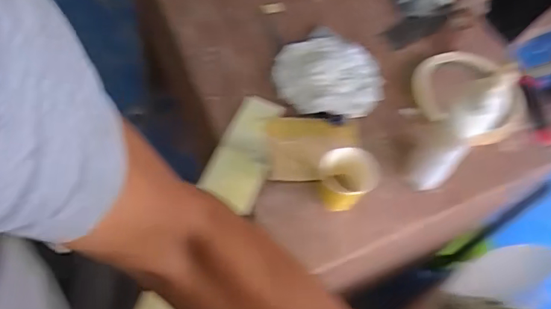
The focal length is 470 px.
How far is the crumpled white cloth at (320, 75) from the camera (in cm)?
83.7
